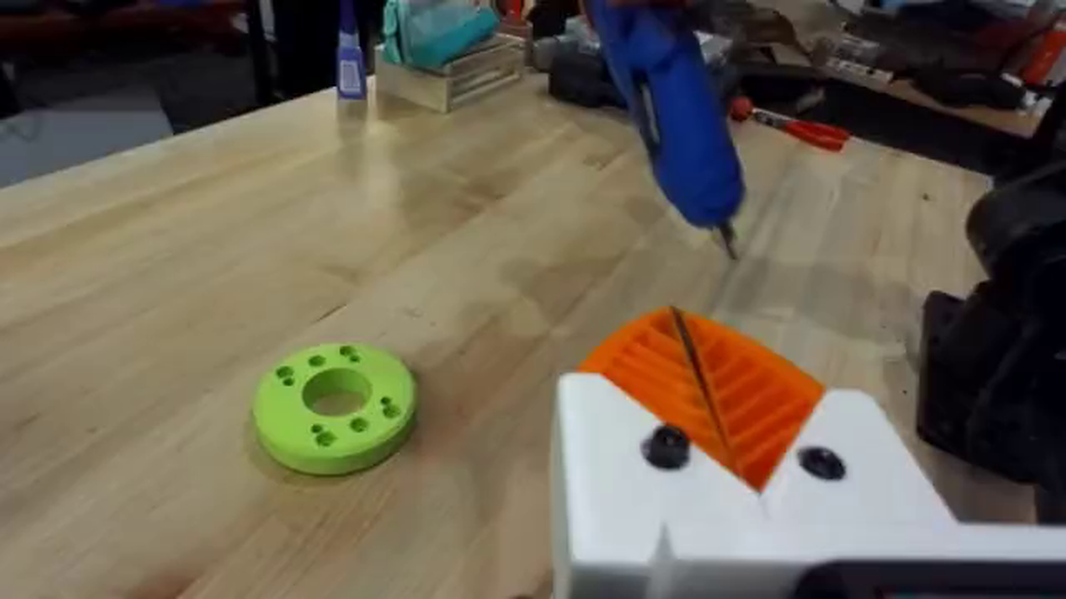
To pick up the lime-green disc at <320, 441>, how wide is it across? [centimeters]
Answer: 8.6
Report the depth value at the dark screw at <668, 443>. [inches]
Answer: 4.4
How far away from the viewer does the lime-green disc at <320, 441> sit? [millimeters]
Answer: 325
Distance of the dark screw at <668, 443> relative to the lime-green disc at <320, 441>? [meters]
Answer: 0.259
